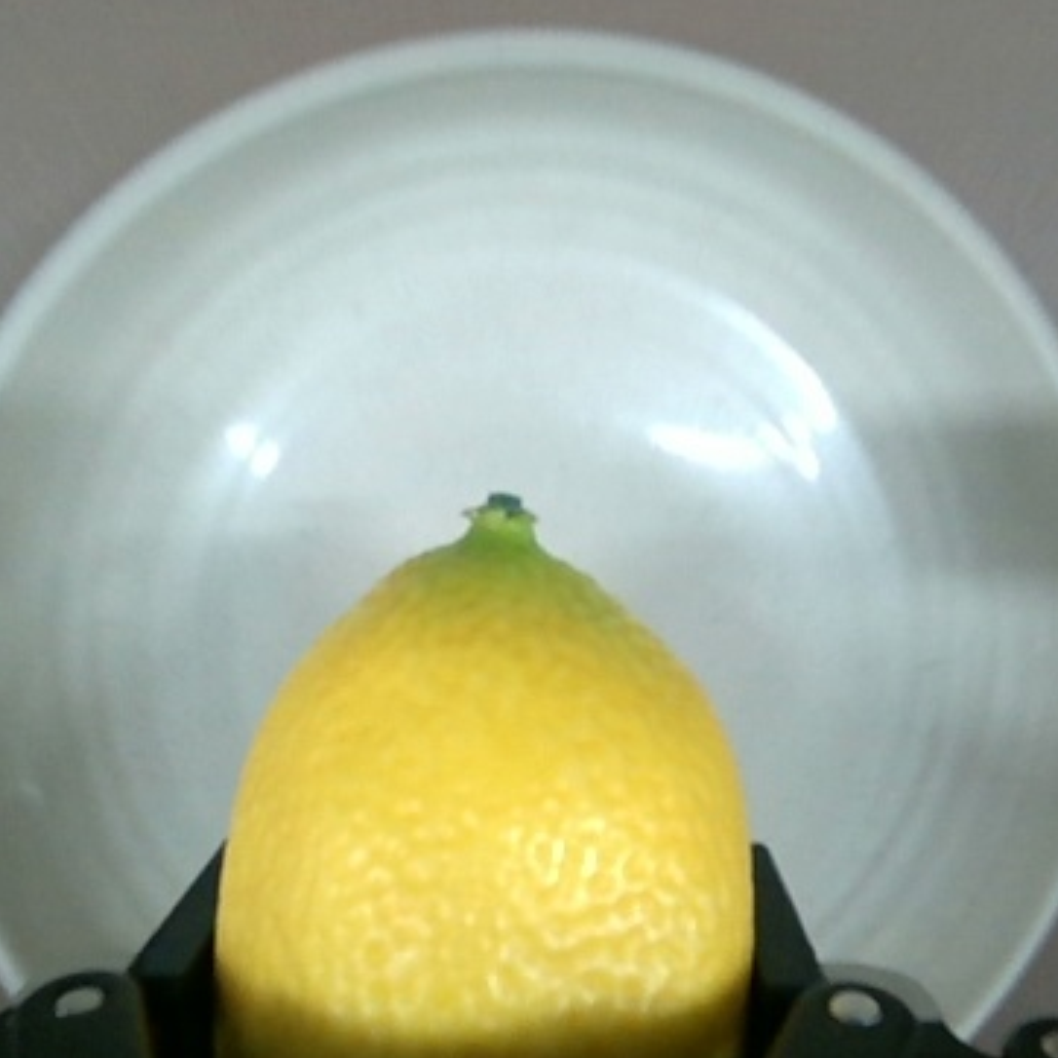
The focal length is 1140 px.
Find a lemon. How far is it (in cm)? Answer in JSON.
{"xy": [483, 925], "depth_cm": 11.4}
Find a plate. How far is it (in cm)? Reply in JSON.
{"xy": [606, 279], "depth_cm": 19.1}
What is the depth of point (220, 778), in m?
0.191
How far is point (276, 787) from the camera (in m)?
0.128
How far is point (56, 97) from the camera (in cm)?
18.7
